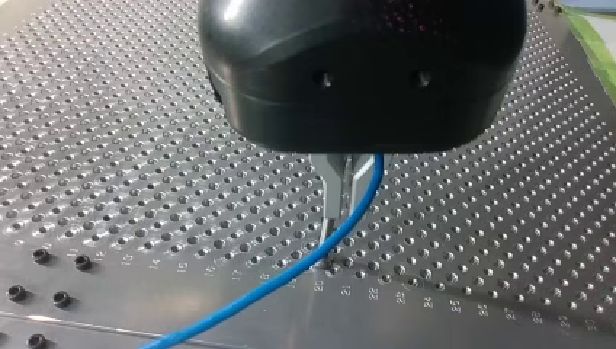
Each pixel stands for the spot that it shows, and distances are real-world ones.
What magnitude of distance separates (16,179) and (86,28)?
0.273m

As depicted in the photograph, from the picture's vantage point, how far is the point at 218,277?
318 mm

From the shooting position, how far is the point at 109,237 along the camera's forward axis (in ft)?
1.091

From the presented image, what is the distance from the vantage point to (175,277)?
314 mm

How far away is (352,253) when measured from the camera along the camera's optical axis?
1.131 feet

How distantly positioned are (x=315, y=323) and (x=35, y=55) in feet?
1.449

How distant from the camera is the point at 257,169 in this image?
40.5cm

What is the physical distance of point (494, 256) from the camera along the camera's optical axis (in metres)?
0.357

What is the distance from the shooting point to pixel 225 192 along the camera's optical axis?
0.378 m

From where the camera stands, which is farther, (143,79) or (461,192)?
(143,79)

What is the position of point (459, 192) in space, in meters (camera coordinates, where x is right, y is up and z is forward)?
(0.137, -0.004, 0.412)

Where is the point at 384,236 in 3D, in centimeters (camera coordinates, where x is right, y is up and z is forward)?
(5.9, -3.9, 36.3)

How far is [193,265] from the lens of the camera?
32.3cm

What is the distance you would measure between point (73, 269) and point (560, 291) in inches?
14.12

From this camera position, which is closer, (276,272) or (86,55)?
(276,272)

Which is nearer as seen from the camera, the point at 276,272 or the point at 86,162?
the point at 276,272

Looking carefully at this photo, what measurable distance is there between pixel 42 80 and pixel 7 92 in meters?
0.035

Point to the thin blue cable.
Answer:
(291, 271)
